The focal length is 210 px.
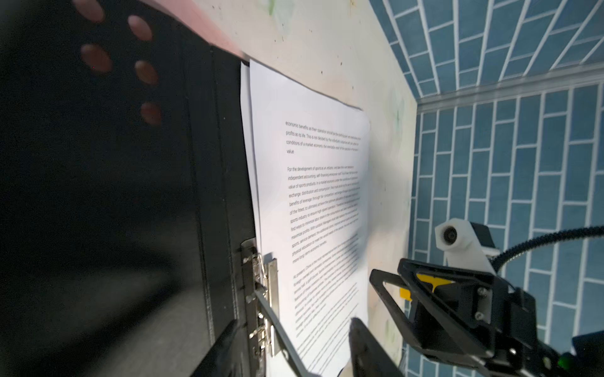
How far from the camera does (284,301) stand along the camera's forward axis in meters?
0.172

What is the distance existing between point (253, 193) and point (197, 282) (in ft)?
0.190

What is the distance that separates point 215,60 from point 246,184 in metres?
0.066

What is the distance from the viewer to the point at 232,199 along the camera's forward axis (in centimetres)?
12.8

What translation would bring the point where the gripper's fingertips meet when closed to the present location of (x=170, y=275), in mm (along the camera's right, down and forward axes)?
(-58, -19, 6)

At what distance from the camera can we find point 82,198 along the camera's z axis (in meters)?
0.075

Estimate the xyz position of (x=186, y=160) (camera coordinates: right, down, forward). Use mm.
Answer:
(-53, -20, 104)

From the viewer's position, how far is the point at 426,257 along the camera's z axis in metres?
0.657

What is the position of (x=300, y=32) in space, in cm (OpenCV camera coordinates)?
(0.5, -13.3, 17.4)

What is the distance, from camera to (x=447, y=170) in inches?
24.37

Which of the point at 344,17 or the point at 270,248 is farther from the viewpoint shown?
the point at 344,17

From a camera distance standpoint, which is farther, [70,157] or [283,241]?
[283,241]

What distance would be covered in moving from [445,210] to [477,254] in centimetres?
49.7

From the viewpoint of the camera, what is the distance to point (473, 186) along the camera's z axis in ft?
1.914

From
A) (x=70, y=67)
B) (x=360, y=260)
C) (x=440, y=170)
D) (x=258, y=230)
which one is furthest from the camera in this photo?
(x=440, y=170)

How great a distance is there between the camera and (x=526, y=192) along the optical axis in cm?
52.2

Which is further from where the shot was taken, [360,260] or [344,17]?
[360,260]

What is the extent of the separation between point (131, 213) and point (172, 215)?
16 mm

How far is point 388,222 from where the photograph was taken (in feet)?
1.389

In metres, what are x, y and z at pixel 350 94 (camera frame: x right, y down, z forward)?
(0.068, -0.124, 0.255)

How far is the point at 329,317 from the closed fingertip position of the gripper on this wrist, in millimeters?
166

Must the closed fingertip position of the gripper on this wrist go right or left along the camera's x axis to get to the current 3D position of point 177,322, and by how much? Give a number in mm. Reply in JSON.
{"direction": "left", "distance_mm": 57}

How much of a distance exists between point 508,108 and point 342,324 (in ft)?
2.201

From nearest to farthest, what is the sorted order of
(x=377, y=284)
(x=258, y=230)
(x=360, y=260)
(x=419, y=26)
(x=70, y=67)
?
(x=70, y=67), (x=258, y=230), (x=377, y=284), (x=360, y=260), (x=419, y=26)

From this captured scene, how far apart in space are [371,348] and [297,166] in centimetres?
13.0

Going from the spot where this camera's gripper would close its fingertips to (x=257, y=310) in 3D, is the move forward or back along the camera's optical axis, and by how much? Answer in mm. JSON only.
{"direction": "forward", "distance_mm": 53}

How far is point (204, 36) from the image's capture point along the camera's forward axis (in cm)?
11.2
